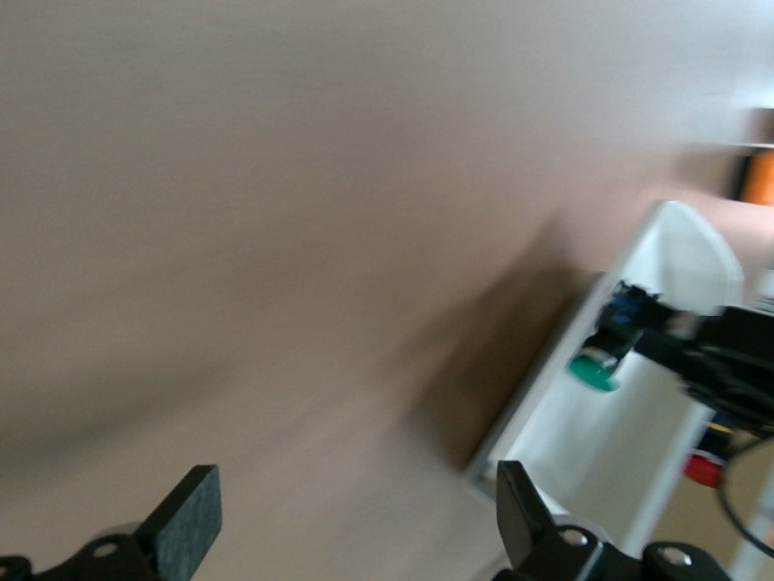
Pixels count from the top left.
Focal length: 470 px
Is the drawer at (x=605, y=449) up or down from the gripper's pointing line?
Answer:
down
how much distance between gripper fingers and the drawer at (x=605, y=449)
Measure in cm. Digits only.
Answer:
36
